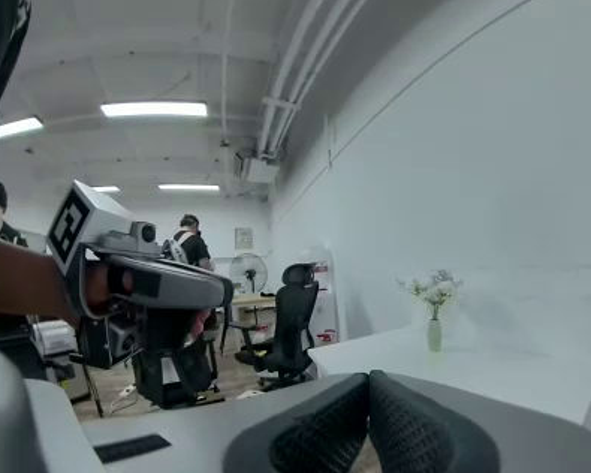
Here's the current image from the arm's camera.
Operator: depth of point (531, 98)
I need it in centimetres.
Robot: Around 51.9 cm.
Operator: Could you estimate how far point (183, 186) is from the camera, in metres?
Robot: Around 5.412 m.
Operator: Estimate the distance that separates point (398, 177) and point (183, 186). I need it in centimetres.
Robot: Around 528.4 cm.
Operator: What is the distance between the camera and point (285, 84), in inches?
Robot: Around 91.3 in.
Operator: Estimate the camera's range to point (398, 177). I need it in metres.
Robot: Around 1.352 m.
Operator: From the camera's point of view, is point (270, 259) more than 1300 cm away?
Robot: No.
